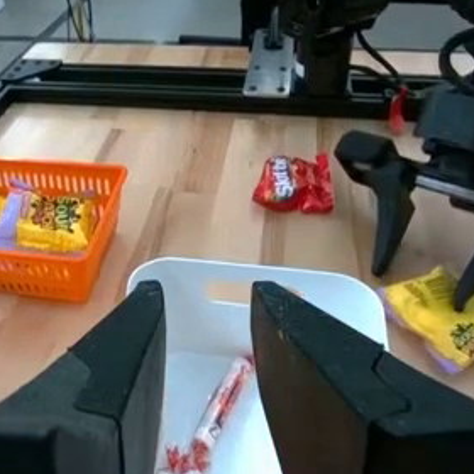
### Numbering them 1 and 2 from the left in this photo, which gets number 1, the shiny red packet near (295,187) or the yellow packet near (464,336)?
the shiny red packet

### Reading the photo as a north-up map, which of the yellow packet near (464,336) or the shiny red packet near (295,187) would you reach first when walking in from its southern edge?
the yellow packet

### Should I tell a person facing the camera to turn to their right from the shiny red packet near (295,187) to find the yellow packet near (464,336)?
no

